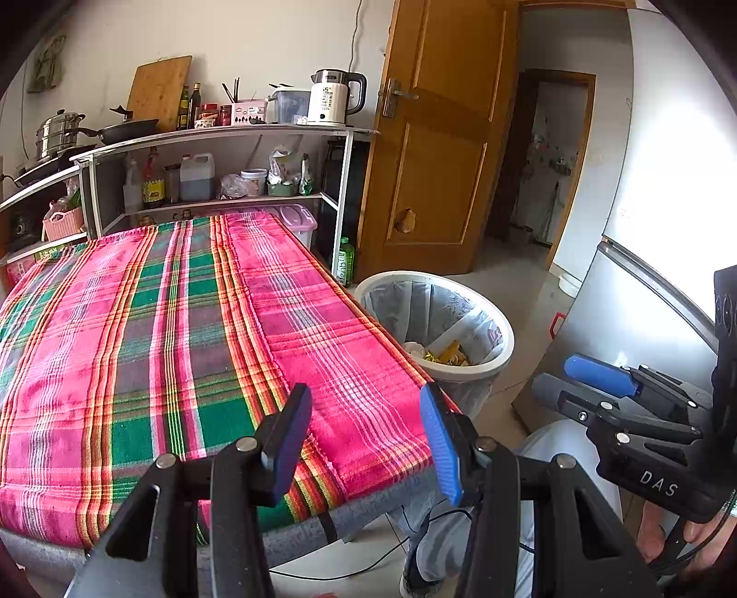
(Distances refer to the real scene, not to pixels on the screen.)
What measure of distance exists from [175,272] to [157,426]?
23.5cm

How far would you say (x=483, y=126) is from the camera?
44.19 inches

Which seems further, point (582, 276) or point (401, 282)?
point (582, 276)

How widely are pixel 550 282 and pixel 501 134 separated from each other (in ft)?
4.280

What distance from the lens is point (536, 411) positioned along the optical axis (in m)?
0.714

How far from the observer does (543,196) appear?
2769 millimetres

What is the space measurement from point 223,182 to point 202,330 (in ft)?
3.725

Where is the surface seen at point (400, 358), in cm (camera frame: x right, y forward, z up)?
(3.1, 24.3, -3.7)

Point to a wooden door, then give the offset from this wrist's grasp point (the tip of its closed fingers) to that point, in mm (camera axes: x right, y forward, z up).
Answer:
(442,161), offset (375, 1040, 774)

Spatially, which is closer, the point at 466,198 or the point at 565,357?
the point at 565,357

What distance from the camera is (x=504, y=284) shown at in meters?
1.709

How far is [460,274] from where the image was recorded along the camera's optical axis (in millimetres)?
1686

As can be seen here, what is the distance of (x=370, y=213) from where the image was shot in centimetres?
119.7

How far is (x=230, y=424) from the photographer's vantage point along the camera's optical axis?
16.3 centimetres

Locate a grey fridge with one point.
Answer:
(645,299)

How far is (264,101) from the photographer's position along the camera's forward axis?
82.8cm

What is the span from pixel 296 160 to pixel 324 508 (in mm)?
1316

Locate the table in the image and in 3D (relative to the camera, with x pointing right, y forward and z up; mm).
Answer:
[138,331], at (-221, 213, -15)

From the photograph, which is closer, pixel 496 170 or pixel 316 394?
pixel 316 394

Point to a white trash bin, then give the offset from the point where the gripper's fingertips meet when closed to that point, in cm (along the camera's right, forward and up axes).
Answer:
(500, 322), offset (21.4, 27.8, 2.5)

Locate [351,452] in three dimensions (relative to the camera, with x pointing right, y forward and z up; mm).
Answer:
(-8, 160, -84)
